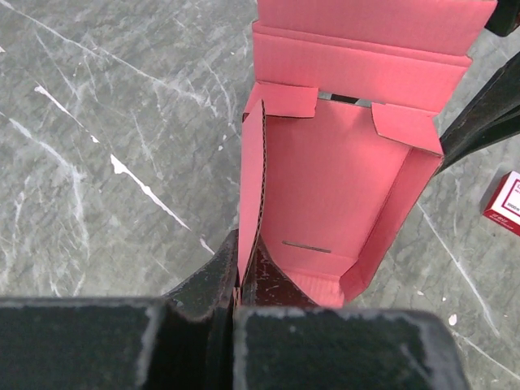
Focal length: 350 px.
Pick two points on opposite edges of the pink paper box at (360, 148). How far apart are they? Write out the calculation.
Physical span ≈ 8.0 cm
Endpoints: (242, 136), (441, 157)
Span in the image = √((441 − 242)² + (157 − 136)²) = 200 px
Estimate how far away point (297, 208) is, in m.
0.19
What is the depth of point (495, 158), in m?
0.29
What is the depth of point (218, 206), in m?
0.29
